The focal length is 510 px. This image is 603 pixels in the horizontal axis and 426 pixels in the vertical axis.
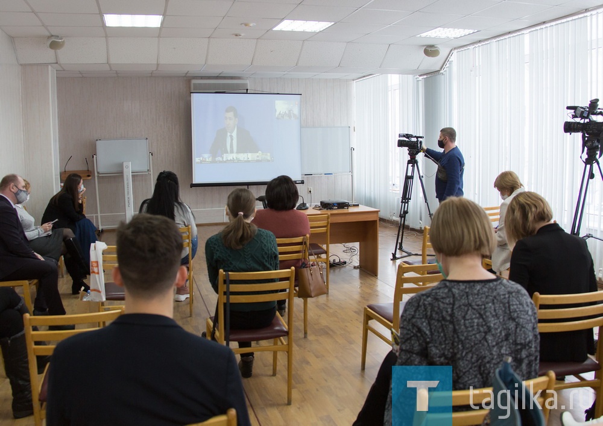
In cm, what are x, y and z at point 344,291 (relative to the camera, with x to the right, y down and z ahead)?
(43, 80, 523)

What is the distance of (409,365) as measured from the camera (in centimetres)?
158

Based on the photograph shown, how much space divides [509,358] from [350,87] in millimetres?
9411

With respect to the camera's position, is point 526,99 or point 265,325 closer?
point 265,325

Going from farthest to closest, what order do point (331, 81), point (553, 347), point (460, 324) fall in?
point (331, 81) > point (553, 347) > point (460, 324)

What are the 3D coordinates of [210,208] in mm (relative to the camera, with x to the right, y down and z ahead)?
(-1715, -80, 9672)

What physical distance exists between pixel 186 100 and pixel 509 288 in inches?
333

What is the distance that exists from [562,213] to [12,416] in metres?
5.30

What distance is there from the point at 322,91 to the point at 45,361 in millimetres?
8106

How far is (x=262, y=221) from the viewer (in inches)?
156

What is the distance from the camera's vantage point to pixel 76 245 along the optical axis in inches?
202

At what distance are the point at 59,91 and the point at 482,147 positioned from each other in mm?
6931

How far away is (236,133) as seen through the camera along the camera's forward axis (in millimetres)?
9117

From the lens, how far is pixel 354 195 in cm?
1052

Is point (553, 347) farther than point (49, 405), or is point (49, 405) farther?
point (553, 347)

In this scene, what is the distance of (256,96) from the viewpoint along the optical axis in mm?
9211

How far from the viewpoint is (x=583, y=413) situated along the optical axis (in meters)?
2.82

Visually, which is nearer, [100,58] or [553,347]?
[553,347]

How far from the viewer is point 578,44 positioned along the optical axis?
17.2ft

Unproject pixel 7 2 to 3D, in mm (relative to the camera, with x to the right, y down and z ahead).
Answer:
(-2715, -1949, 4727)

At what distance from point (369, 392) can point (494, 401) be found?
2.83ft

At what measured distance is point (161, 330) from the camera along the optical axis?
1191mm

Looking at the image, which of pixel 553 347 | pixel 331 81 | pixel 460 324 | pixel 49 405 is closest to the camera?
pixel 49 405
